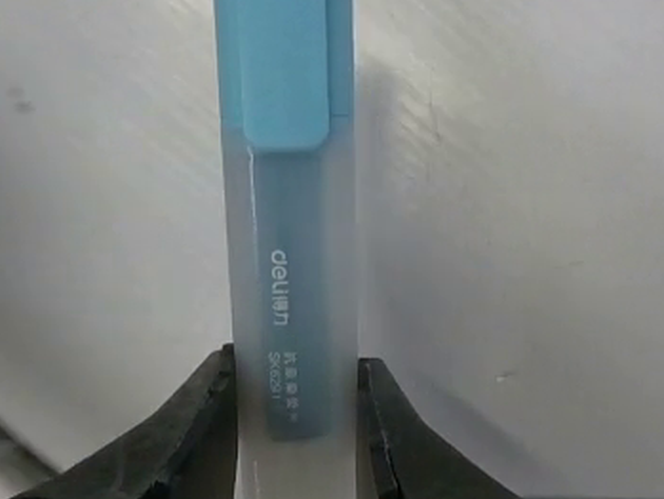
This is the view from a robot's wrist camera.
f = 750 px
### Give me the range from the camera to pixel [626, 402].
Somewhere near 0.206 m.

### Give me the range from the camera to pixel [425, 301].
Somewhere near 0.212 m.

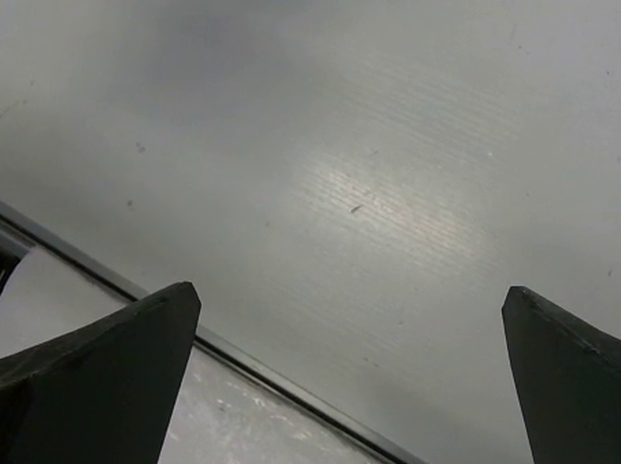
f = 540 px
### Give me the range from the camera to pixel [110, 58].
Somewhere near 0.410 m.

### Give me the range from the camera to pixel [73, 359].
Somewhere near 0.096 m.

